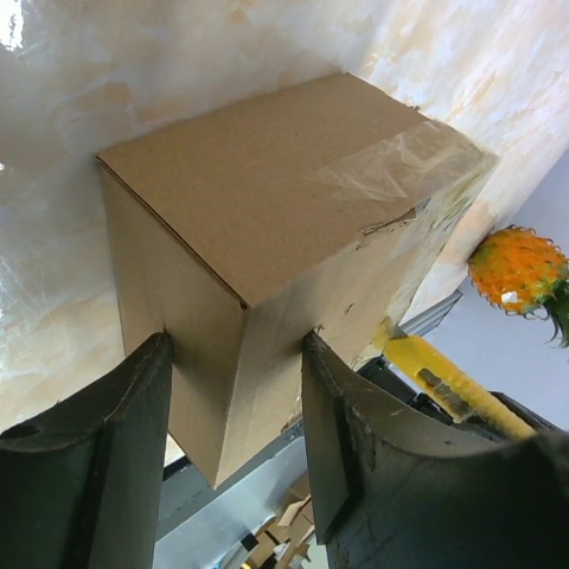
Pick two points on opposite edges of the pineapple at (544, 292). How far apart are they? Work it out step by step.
Actual span ≈ 8.2 cm
Endpoints: (529, 316), (567, 258)
Span in pixels = √((567 - 529)² + (316 - 258)²) = 69 px
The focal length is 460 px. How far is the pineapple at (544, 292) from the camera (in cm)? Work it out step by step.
Depth = focal length · actual span / span in pixels = 460 · 8.2 / 69 = 54.7 cm
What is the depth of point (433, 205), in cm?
12.8
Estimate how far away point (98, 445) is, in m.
0.07
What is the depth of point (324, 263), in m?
0.10
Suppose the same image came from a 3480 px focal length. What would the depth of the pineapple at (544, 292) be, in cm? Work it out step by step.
Depth = focal length · actual span / span in pixels = 3480 · 8.2 / 69 = 413.6 cm
